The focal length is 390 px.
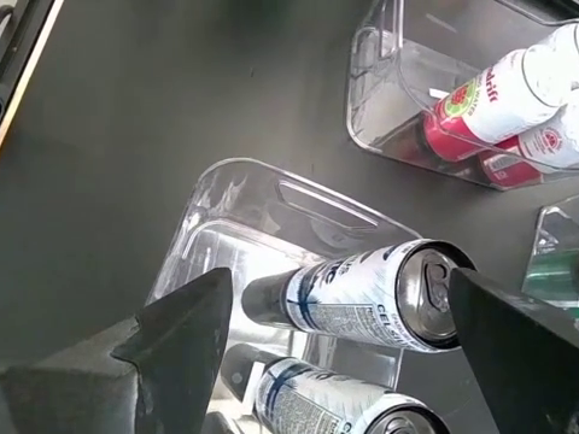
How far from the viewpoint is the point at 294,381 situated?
0.249 meters

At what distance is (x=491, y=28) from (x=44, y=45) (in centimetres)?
49.8

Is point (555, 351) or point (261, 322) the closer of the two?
point (555, 351)

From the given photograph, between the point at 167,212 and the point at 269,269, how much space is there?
95 mm

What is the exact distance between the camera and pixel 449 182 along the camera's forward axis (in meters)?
0.420

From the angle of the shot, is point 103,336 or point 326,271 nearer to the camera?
point 103,336

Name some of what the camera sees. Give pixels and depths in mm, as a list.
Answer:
- grey-can bin (262,229): 330 mm

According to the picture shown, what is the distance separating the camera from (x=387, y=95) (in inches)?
12.90

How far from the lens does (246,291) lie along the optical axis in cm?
32.2

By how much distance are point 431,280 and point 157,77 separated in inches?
10.82

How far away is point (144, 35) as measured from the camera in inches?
13.25

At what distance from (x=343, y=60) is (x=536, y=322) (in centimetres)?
38.3

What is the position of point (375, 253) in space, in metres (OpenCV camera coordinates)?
(0.048, 0.021, 0.217)

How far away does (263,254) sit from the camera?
0.331 metres

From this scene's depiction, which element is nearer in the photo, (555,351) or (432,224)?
(555,351)

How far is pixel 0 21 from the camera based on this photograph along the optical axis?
288 mm

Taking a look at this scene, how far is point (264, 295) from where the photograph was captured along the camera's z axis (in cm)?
32.6

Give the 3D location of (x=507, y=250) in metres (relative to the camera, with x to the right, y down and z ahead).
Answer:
(0.244, 0.037, 0.427)
